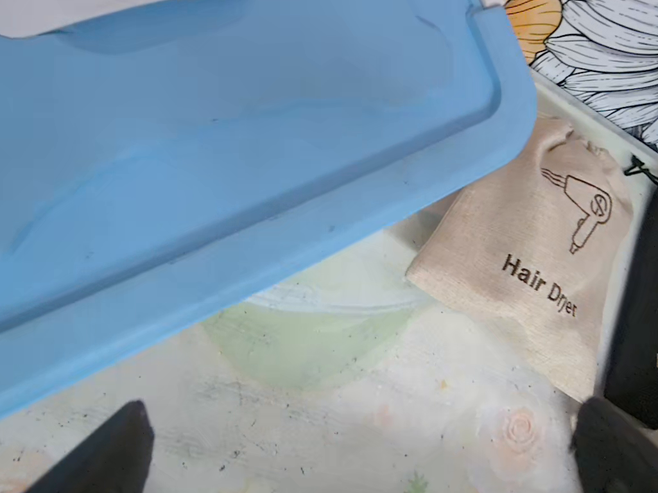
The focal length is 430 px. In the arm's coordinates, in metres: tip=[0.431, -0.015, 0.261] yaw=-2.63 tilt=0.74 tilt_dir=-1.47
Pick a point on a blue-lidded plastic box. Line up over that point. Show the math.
Blue-lidded plastic box: at (100, 111)
Spot straight below the gripper: (256, 319)
Offset right in the image ≈ -0.075 m
Offset up in the image ≈ 0.085 m
Image right, in the arm's axes = (cos(yaw), sin(yaw)) = (cos(-2.63), sin(-2.63)) = (-0.872, -0.490)
Image up, in the arm's axes = (-sin(yaw), cos(yaw)) = (0.490, -0.872)
Move = offset right × image right + offset up × image up = -0.075 × (-0.872, -0.490) + 0.085 × (0.490, -0.872) = (0.107, -0.037) m
Target = tip + move = (0.431, -0.015) + (0.107, -0.037) = (0.538, -0.052) m
Distance to move = √(0.107² + (-0.037)²) = 0.113 m
Lined up before the move (within 0.02 m)? 0.113 ≥ 0.02, so no
